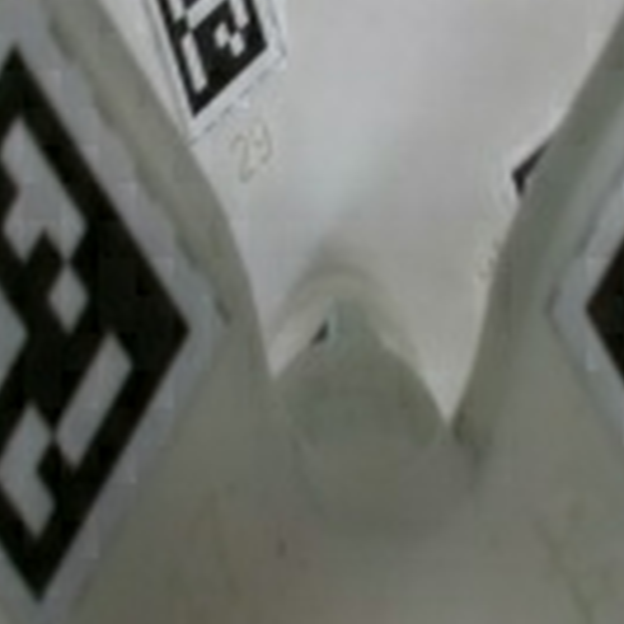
1. How far off is pixel (574, 565) from pixel (326, 16) (cm)?
12.3 centimetres
2. Please report the distance between the lens and pixel (588, 260). [cm]
I'd estimate 6.2 centimetres.
3. Give the 3D distance separating pixel (588, 260) and pixel (180, 326). [cm]
The distance is about 3.4 centimetres.
4. I want to know how far pixel (574, 565) is from the camera. [cm]
6.7 centimetres from the camera.
